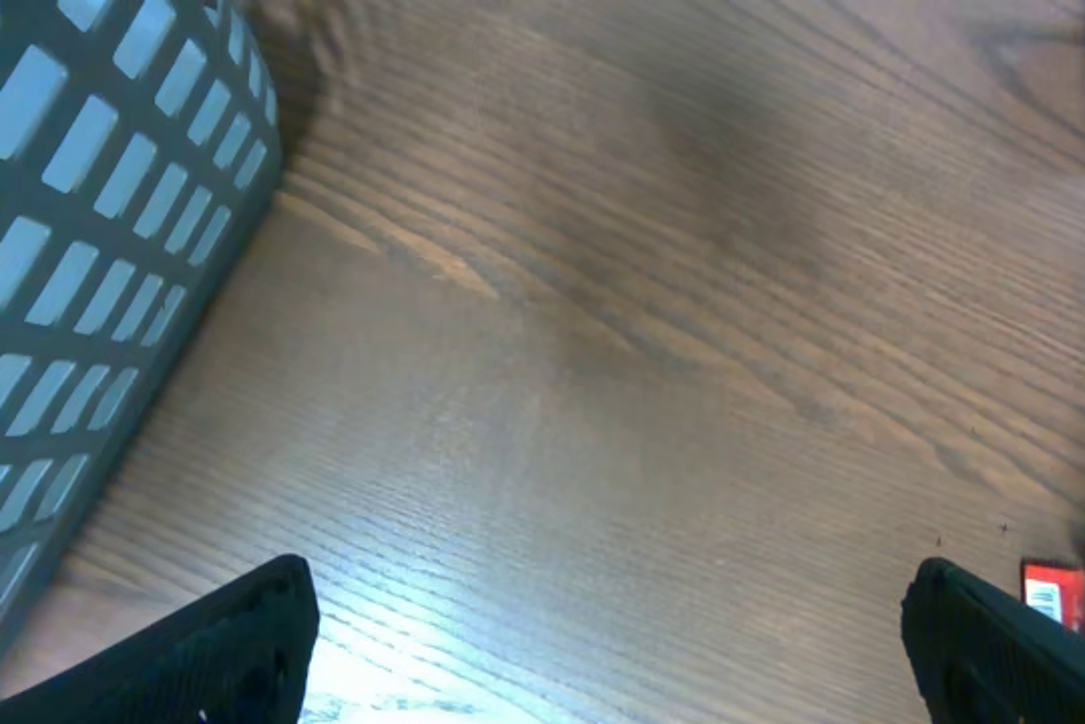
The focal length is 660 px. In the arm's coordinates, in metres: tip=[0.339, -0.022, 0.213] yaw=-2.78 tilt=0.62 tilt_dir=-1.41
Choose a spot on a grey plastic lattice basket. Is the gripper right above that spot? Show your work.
Grey plastic lattice basket: pixel (121, 139)
Going straight down, the gripper lands at: (534, 502)
Gap right in the image ≈ -0.133 m
Gap up in the image ≈ 0.113 m
Image right, in the arm's axes = (cos(yaw), sin(yaw)) = (cos(-2.78), sin(-2.78)) = (-0.935, -0.354)
Image up, in the arm's axes = (-sin(yaw), cos(yaw)) = (0.354, -0.935)
Move = gap right × image right + gap up × image up = -0.133 × (-0.935, -0.354) + 0.113 × (0.354, -0.935) = (0.164, -0.059) m
Target = tip + move = (0.339, -0.022) + (0.164, -0.059) = (0.503, -0.081) m
Length of the move = √(0.164² + (-0.059)²) = 0.174 m
Lined up (within 0.02 m)? 0.174 ≥ 0.02, so no
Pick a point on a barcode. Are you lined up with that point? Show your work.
Barcode: pixel (1045, 586)
Going straight down, the gripper lands at: (534, 502)
Gap right in the image ≈ 0.268 m
Gap up in the image ≈ -0.043 m
Image right, in the arm's axes = (cos(yaw), sin(yaw)) = (cos(-2.78), sin(-2.78)) = (-0.935, -0.354)
Image up, in the arm's axes = (-sin(yaw), cos(yaw)) = (0.354, -0.935)
Move = gap right × image right + gap up × image up = 0.268 × (-0.935, -0.354) + (-0.043) × (0.354, -0.935) = (-0.266, -0.055) m
Target = tip + move = (0.339, -0.022) + (-0.266, -0.055) = (0.073, -0.077) m
Length of the move = √((-0.266)² + (-0.055)²) = 0.272 m
Lined up (within 0.02 m)? 0.272 ≥ 0.02, so no
